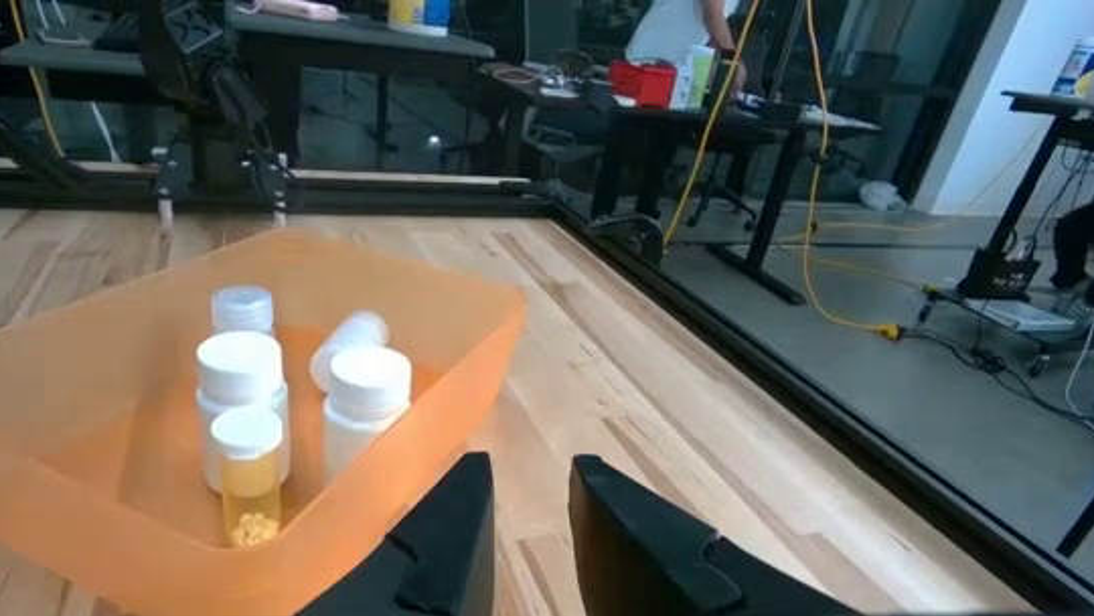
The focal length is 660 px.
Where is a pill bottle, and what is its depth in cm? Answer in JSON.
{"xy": [365, 331], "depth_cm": 40.1}
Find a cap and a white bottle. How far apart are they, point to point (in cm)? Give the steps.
Cap: at (248, 426), depth ≈ 25.0 cm
White bottle: at (369, 398), depth ≈ 27.5 cm
Offset in the image plane ≈ 4.4 cm
Depth offset = 27.5 − 25.0 = 2.5 cm
Total distance = √(offset in the image plane² + depth offset²) = √(4.4² + 2.5²) = 5.1 cm
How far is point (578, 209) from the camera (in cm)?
75.3
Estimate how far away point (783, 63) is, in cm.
322.5
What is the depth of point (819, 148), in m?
3.009
